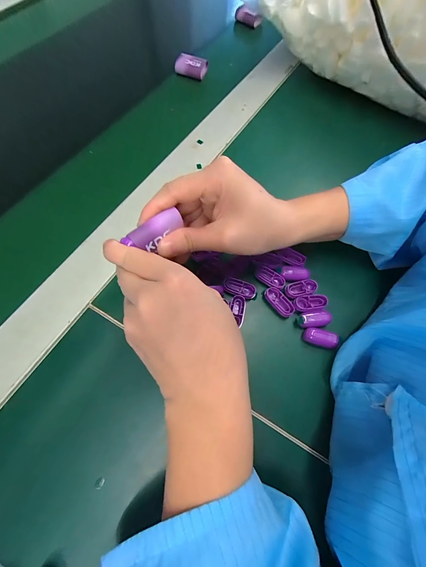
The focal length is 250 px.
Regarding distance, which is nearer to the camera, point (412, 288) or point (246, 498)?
point (246, 498)

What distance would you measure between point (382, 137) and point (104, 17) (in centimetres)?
53.4

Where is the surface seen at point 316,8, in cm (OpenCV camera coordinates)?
(12.3, -32.8, 30.6)

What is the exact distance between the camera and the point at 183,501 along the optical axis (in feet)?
0.435

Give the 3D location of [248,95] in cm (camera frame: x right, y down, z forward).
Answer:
(5.1, -27.3, 37.2)

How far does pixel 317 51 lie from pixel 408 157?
0.228 m

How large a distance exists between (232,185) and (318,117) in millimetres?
300

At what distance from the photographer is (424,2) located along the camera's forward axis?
26.4 centimetres

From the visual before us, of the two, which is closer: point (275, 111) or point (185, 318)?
point (185, 318)

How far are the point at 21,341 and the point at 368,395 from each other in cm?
29.1

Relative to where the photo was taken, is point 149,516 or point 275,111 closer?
point 149,516

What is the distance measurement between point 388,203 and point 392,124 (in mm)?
248

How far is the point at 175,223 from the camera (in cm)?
19.4

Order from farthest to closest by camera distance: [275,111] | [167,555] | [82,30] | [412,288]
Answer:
[82,30], [275,111], [412,288], [167,555]

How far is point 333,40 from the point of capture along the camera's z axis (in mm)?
327

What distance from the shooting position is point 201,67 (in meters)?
0.387

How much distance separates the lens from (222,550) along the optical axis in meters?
0.122

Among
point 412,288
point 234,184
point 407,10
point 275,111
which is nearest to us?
point 234,184

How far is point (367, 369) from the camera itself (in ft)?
0.643

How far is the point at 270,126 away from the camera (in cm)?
37.0

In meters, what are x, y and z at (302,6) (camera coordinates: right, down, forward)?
(0.108, -0.335, 0.311)

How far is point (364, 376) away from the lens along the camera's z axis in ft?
0.636

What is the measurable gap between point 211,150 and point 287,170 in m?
0.123
